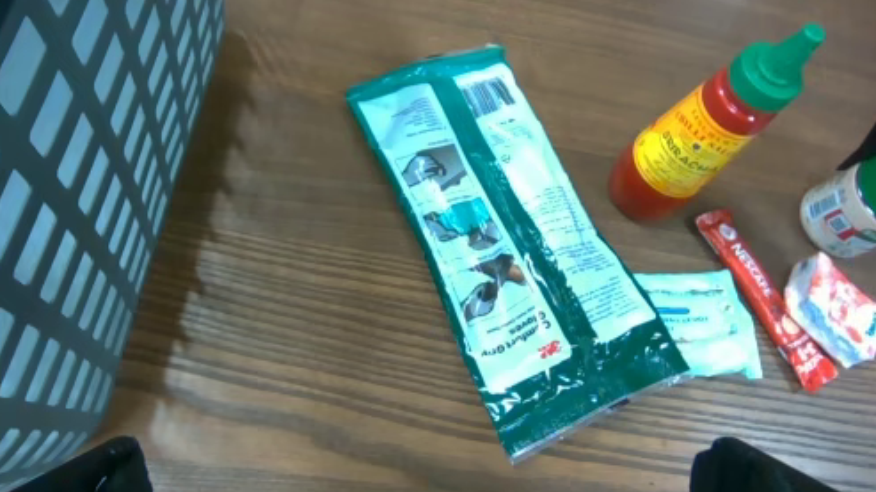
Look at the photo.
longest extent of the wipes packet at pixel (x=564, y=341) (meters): 0.294
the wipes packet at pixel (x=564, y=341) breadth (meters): 0.124
